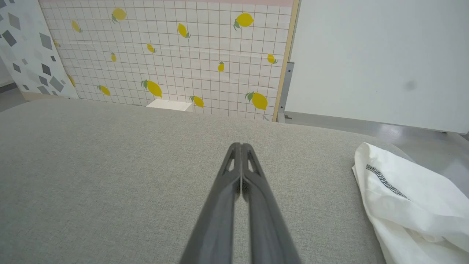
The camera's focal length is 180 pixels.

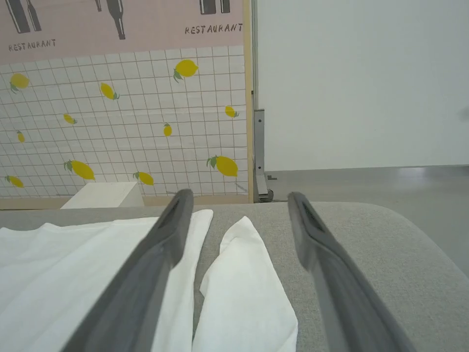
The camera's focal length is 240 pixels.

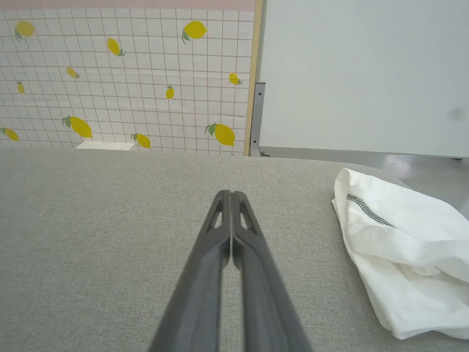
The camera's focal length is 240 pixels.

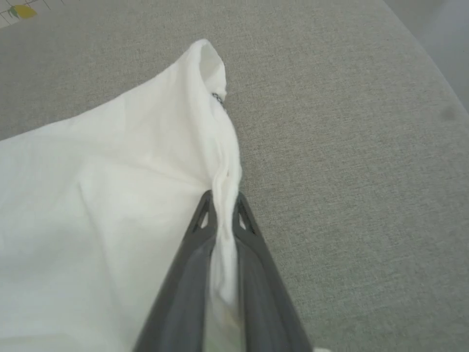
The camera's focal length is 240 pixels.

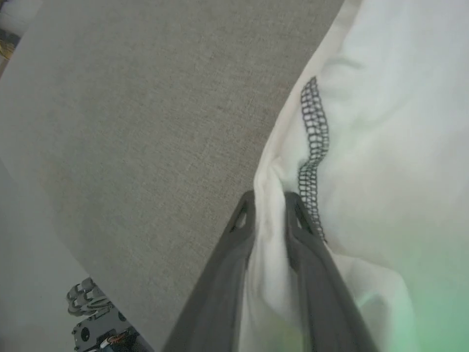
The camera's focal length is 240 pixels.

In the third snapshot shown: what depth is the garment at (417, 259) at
The garment at (417, 259) sits about 21.7 centimeters away.
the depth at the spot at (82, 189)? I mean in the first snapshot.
Roughly 25.5 centimeters.
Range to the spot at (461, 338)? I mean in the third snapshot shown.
18.6 centimeters or so.
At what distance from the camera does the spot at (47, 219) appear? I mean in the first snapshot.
21.7 centimeters.
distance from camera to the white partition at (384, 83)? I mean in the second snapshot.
The camera is 92.2 centimeters from the white partition at (384, 83).
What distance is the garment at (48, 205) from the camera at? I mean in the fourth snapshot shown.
It's roughly 15.9 centimeters from the lens.
